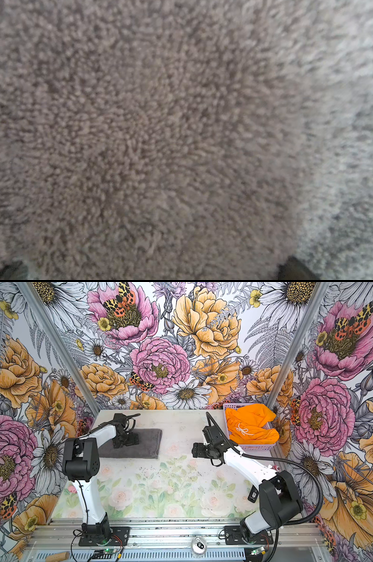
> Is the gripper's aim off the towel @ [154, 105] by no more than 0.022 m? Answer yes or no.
no
